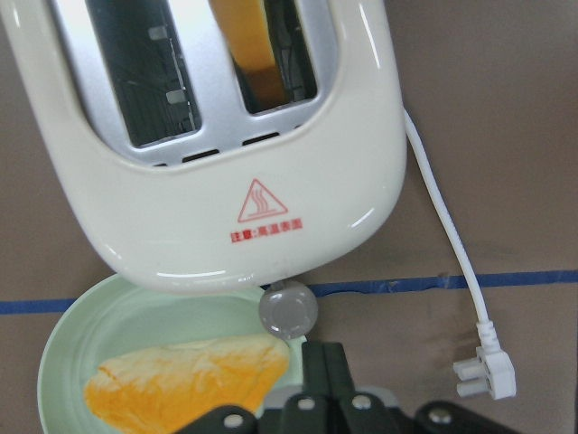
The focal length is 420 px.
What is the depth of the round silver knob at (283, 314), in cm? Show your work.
Actual size ≈ 2.4 cm
Edges: (268, 330), (309, 289)
Apparent size = √((309 − 268)² + (330 − 289)²) = 58 px
Depth = focal length × actual size / apparent size = 420 × 2.4 / 58 = 17.4 cm
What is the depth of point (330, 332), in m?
0.313
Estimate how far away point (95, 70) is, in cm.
14.4
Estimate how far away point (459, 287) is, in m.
0.311
